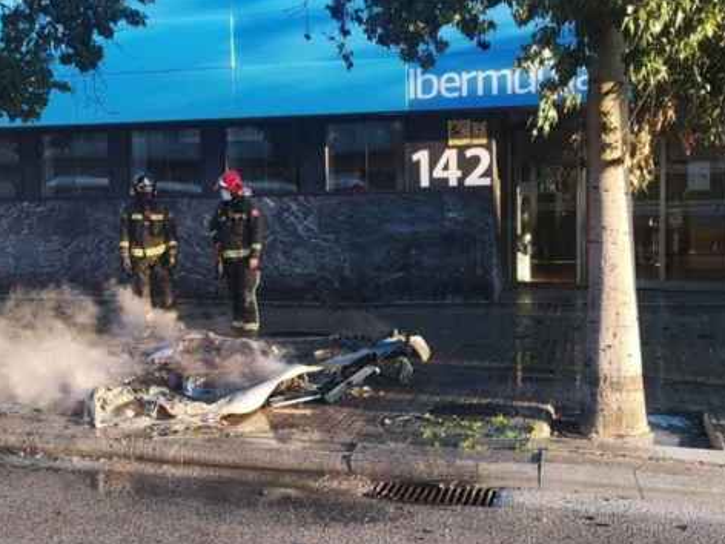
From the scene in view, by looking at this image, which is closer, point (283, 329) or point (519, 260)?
point (283, 329)

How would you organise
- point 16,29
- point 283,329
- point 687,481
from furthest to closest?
point 283,329 → point 16,29 → point 687,481

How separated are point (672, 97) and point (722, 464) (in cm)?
246

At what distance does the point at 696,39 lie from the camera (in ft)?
18.4

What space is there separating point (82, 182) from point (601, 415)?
10.6 metres

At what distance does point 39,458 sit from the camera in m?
6.79

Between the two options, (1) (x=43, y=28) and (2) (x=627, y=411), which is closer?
(2) (x=627, y=411)

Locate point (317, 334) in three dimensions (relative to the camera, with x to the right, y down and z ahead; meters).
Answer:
(-0.50, 0.68, 10.60)

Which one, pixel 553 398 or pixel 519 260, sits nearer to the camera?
pixel 553 398

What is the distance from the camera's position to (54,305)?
14.2m

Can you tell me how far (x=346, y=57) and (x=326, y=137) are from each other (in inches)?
206

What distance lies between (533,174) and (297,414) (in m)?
9.00

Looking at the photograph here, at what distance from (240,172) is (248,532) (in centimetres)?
962

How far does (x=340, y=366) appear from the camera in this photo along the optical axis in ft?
26.6

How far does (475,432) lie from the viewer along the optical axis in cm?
674

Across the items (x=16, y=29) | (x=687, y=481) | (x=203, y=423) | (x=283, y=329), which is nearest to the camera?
(x=687, y=481)

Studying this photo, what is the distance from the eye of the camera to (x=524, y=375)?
8886 millimetres

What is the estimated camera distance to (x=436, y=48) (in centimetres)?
812

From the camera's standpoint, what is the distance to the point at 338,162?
14.0 meters

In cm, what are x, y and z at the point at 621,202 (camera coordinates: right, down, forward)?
(173, -47, 645)

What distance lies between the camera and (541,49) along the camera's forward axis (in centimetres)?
623

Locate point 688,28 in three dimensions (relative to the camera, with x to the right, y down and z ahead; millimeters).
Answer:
(1920, -1432, 5678)

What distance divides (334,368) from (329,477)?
1849 millimetres
